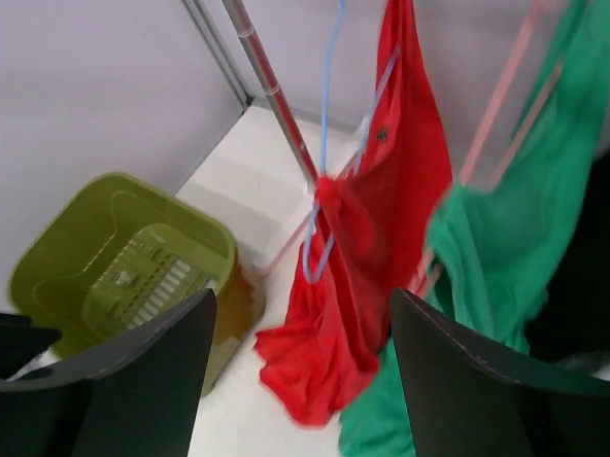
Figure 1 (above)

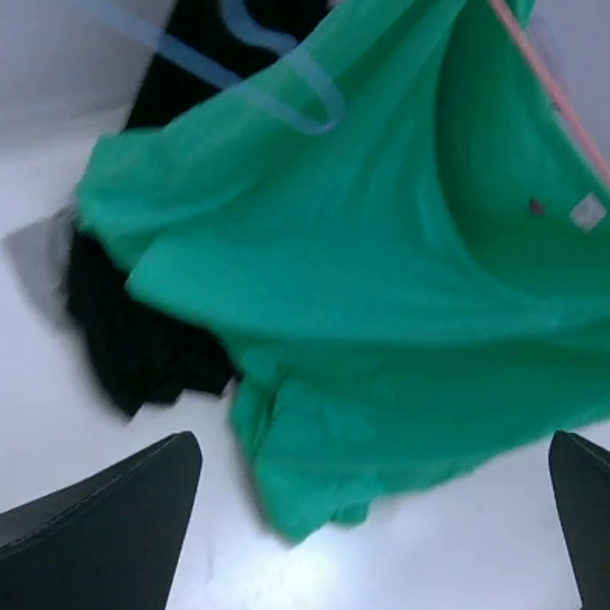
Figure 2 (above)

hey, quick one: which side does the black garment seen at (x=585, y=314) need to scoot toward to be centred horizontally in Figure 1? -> Left.
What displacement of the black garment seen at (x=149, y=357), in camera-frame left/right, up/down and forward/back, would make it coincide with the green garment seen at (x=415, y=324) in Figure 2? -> Right by 22.0 cm, up by 2.2 cm and back by 7.4 cm.
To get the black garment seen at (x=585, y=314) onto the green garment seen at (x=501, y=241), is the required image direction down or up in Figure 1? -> Up.
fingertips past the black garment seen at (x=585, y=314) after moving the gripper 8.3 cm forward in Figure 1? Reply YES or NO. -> NO.
